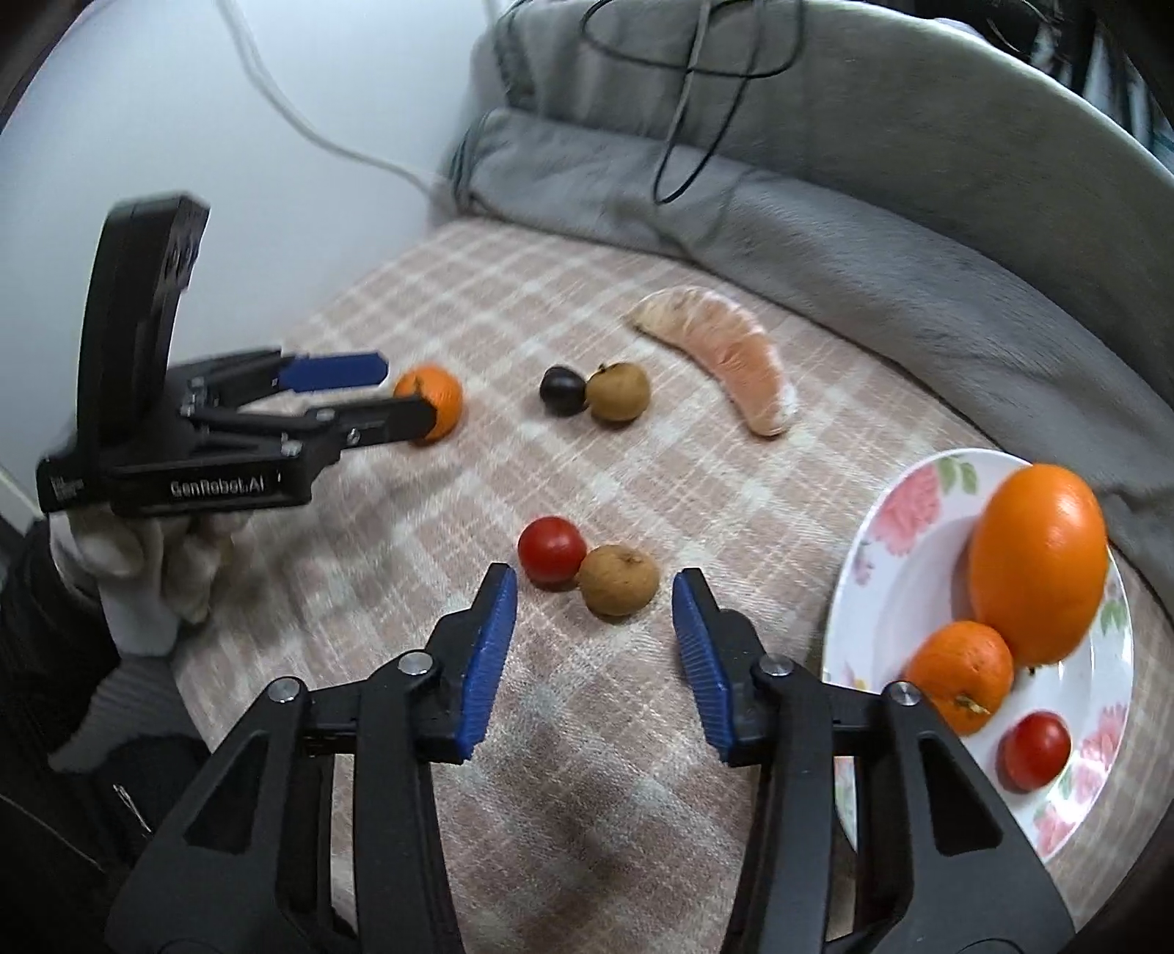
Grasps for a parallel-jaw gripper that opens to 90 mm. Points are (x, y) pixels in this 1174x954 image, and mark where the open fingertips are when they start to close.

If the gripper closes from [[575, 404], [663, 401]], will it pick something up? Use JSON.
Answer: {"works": true}

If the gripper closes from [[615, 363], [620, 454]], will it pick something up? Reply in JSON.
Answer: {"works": true}

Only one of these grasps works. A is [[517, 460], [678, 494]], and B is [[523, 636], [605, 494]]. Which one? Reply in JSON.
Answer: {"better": "B", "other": "misses"}

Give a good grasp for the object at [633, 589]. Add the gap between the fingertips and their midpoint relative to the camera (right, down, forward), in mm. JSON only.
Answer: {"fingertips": [[501, 535], [685, 607]], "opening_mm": 77, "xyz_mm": [-1, 40, 165]}

